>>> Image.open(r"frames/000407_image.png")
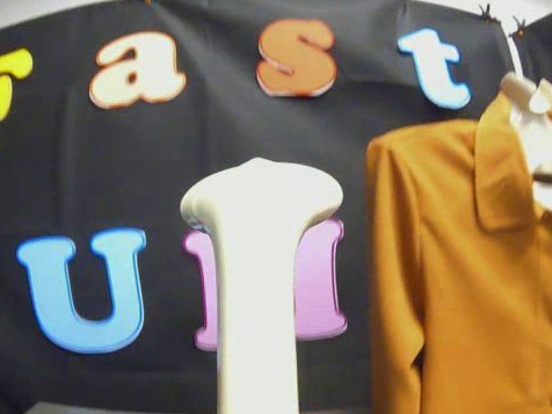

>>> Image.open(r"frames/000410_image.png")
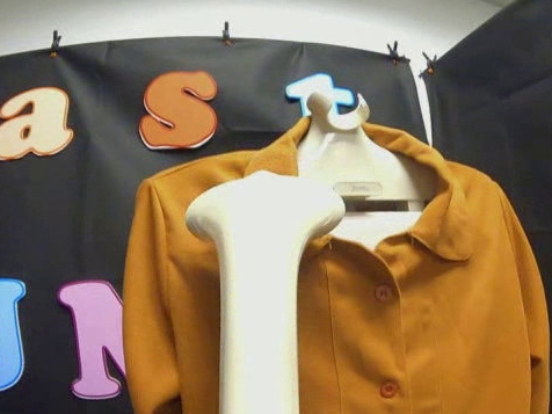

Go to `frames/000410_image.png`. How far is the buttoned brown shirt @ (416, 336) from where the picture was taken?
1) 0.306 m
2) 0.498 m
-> 1
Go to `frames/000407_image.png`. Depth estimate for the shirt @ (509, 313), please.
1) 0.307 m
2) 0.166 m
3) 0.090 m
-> 1
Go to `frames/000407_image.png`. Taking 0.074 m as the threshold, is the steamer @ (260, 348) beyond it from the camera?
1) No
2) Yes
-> 2
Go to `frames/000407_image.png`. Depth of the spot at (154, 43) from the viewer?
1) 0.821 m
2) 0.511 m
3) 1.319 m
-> 1
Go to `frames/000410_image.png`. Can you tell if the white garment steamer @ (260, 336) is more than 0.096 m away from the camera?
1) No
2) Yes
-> 2
